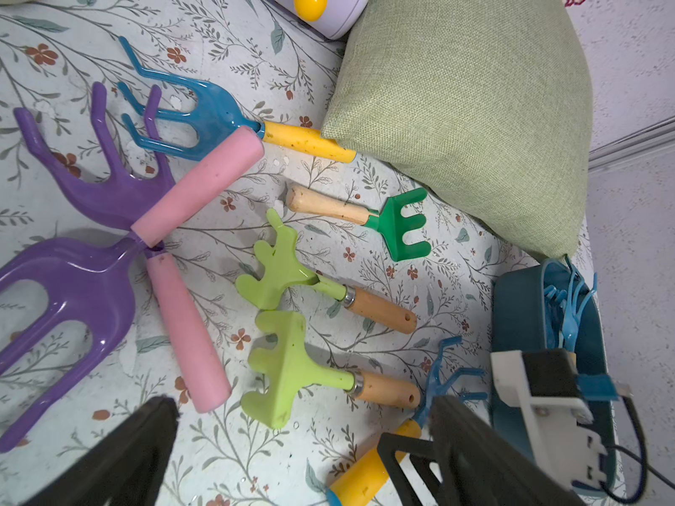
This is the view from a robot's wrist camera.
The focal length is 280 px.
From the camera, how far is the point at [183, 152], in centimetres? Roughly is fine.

20 centimetres

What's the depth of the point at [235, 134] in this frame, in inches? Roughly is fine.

7 inches

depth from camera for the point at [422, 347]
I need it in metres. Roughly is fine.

0.32 metres

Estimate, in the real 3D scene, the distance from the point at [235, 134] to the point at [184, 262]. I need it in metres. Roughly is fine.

0.09 metres

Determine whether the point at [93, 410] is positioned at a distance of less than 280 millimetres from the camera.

yes

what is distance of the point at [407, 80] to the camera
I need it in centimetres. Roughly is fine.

24 centimetres

